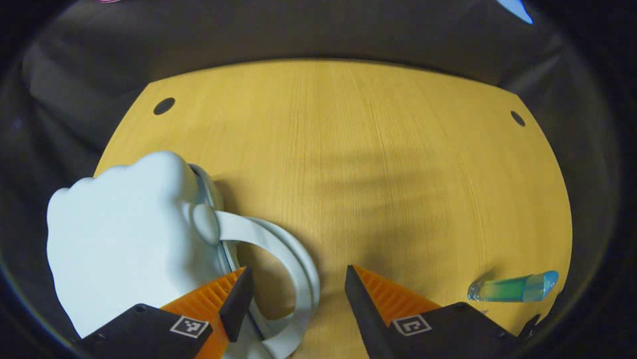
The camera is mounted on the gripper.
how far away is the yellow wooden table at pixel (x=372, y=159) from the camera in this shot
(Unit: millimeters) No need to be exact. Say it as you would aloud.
two hundred seventy-eight millimetres
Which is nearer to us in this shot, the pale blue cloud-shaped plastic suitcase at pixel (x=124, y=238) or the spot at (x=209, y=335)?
the spot at (x=209, y=335)
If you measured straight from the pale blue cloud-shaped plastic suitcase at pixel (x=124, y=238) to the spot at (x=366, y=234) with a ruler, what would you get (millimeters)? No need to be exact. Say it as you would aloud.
two hundred thirty-eight millimetres
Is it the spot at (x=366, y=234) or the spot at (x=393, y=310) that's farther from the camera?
the spot at (x=366, y=234)
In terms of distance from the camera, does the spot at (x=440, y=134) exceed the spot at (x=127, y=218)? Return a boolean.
true
